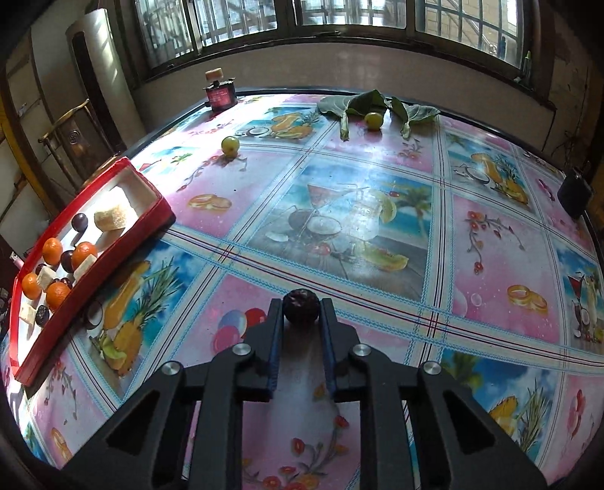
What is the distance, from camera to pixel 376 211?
0.17 m

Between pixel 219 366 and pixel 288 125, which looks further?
pixel 288 125

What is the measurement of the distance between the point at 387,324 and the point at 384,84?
41.22 inches

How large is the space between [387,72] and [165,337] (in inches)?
43.37

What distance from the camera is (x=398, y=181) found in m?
0.19

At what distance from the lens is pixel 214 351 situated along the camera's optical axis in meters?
0.12

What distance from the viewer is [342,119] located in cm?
26.2

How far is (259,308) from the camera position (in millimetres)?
132

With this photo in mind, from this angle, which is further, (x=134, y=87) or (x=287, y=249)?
(x=134, y=87)

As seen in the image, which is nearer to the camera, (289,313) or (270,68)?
(289,313)

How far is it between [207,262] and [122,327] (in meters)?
0.09

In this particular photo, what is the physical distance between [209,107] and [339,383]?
540 mm

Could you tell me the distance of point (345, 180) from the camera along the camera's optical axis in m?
0.20

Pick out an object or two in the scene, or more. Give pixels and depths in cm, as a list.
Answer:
- cake block (115,217): 17.4 cm
- dark plum (301,305): 10.8 cm
- leaves (359,104): 27.6 cm
- table (378,211): 17.1 cm

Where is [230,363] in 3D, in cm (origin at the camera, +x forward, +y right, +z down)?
(6.9, -2.3, 3.9)

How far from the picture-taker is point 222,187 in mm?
211

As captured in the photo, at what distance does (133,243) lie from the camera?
0.16 metres

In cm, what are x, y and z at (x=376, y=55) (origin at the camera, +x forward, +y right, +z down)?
(68.0, 32.1, -80.5)
